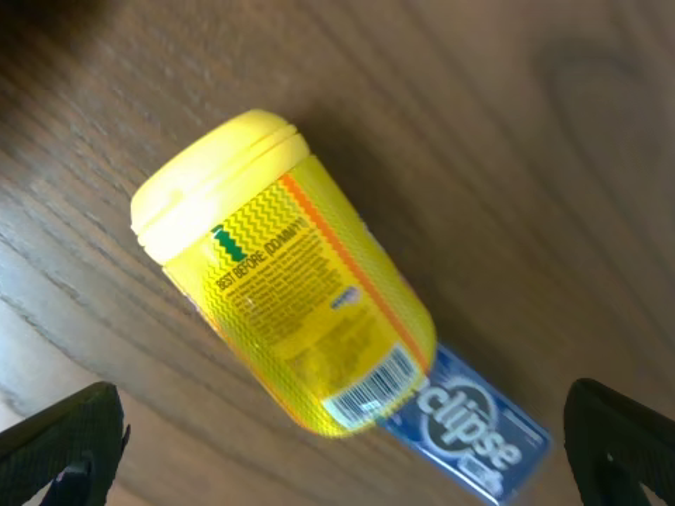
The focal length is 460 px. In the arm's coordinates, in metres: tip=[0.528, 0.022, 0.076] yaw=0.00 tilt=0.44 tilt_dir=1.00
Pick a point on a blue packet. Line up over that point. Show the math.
Blue packet: pixel (460, 423)
Spot straight below the gripper: (309, 373)
Offset right in the picture ≈ 0.065 m
Offset up in the picture ≈ -0.036 m
Picture right, in the arm's axes = (cos(yaw), sin(yaw)) = (cos(0.00), sin(0.00)) = (1.000, 0.000)
Picture up, in the arm's axes = (-sin(yaw), cos(yaw)) = (0.000, 1.000)
Move = offset right × picture right + offset up × picture up = 0.065 × (1.000, 0.000) + (-0.036) × (0.000, 1.000) = (0.065, -0.036) m
Goal = tip + move = (0.528, 0.022) + (0.065, -0.036) = (0.593, -0.014) m
Length of the move = √(0.065² + (-0.036)²) = 0.074 m
Lined up to begin with (within 0.02 m)? 0.074 ≥ 0.02, so no
